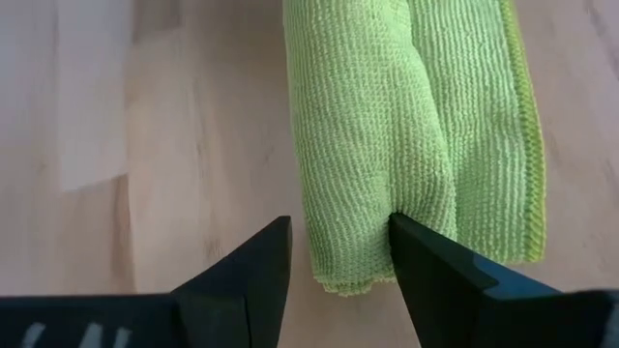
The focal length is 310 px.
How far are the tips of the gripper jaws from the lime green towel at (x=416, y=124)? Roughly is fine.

0.04 meters

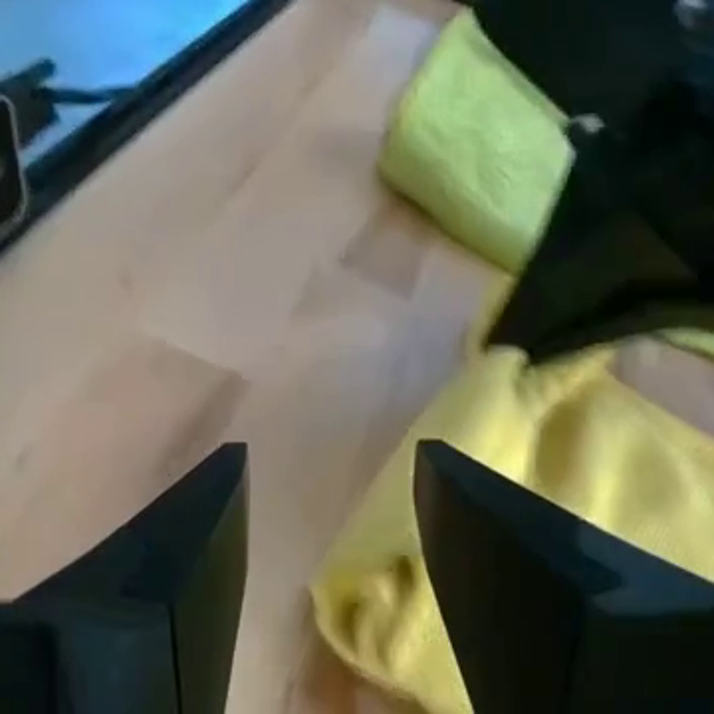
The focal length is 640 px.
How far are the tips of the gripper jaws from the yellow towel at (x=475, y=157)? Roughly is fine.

0.25 meters

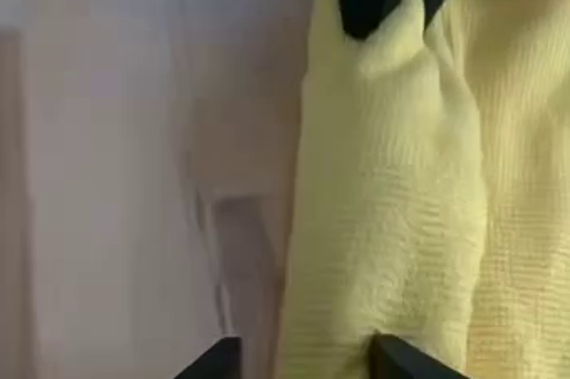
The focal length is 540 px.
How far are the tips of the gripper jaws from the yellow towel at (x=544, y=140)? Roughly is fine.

0.09 meters

